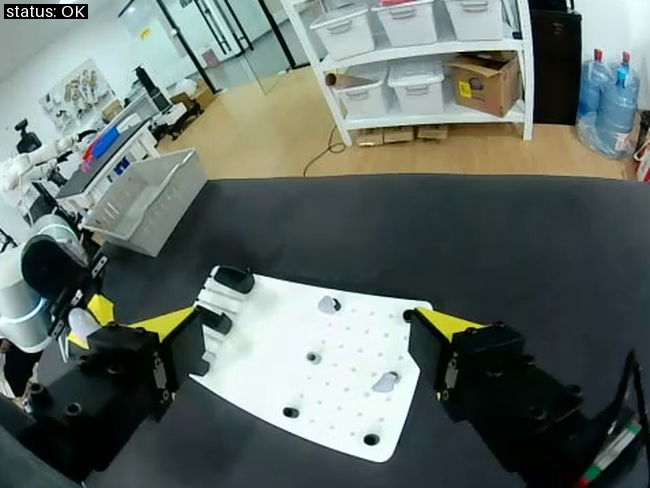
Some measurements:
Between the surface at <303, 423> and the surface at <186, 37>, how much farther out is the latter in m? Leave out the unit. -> 2.865
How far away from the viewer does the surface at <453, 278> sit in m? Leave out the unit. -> 0.274
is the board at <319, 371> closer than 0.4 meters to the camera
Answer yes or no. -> yes
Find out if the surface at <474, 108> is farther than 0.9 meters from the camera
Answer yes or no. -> yes
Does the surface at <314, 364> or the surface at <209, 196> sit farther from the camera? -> surface at <209, 196>
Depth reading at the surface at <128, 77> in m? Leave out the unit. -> 3.332
